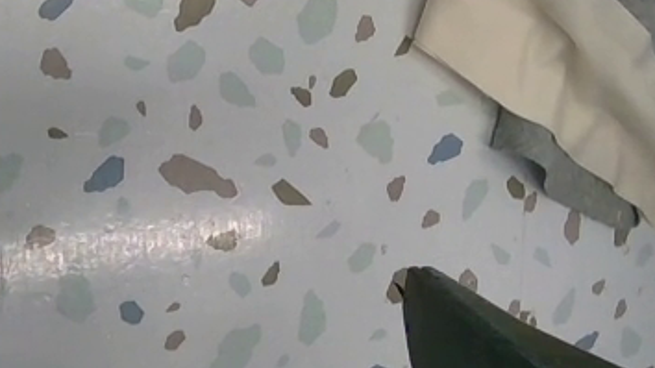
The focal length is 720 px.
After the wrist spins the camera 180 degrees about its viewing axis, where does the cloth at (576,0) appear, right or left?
Left.

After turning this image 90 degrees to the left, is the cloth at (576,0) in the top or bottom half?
Top.

